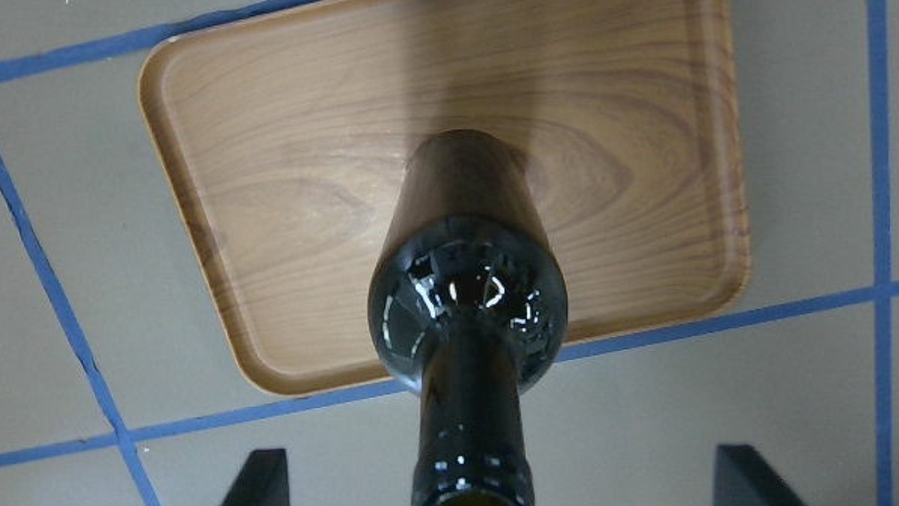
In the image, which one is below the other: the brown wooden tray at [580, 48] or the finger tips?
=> the finger tips
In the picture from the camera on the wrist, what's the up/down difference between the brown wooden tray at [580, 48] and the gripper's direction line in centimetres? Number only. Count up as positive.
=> 12.0
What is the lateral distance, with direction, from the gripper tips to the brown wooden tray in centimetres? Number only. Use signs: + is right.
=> 5.9
